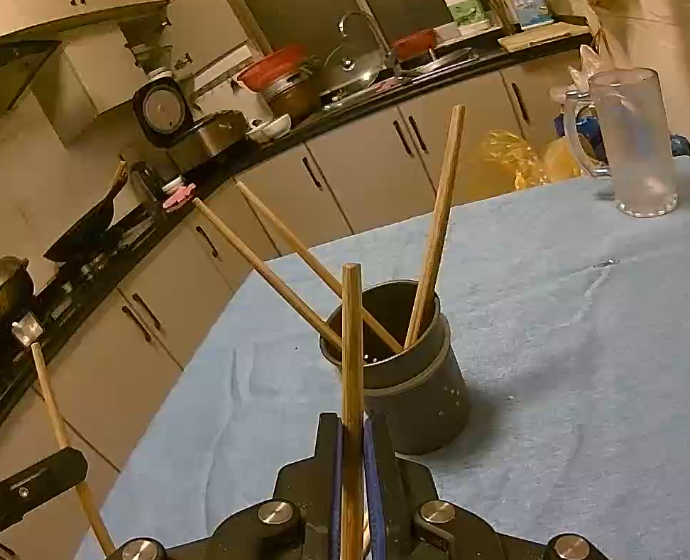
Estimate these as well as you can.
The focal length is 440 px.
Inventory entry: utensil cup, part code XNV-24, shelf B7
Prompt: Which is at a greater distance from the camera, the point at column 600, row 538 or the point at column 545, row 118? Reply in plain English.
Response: My answer is the point at column 545, row 118.

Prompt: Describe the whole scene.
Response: A gripper holds a wooden stick upright in front of a dark cup with more sticks in it, on a table covered with a blue cloth. A clear mug stands at the right of the table. Behind it is a kitchen with pale cabinets, a dark counter, a sink, cookware and red bowls, seen at a tilt.

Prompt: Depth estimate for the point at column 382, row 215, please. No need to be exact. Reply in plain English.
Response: 5 feet or so.

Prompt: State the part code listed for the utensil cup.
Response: The part code is XNV-24.

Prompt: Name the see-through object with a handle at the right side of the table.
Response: It is a clear mug.

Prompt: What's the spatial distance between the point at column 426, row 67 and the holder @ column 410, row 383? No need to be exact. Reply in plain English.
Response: I'd say 5 feet.

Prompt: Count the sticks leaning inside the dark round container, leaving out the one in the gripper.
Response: Three sticks.

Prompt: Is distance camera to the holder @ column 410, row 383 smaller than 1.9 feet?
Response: Yes.

